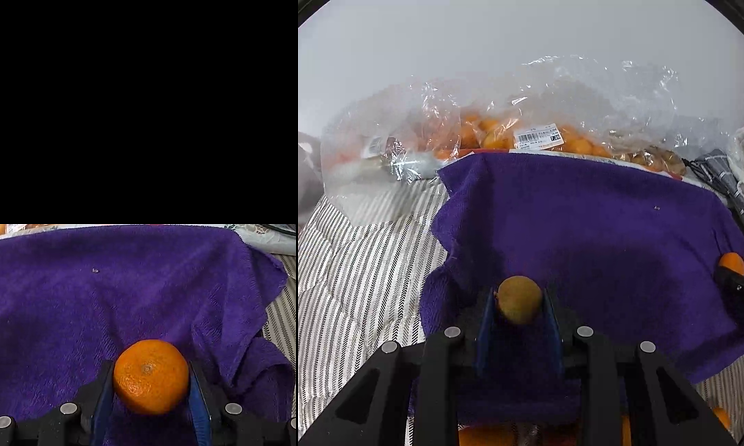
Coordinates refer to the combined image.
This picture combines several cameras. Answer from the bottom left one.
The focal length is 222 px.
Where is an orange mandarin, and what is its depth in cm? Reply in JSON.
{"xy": [151, 376], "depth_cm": 9.9}
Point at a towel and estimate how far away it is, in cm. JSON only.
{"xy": [74, 310], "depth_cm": 16.8}
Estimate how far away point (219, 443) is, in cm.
6.3
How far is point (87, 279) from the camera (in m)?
0.188
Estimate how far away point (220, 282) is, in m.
0.153
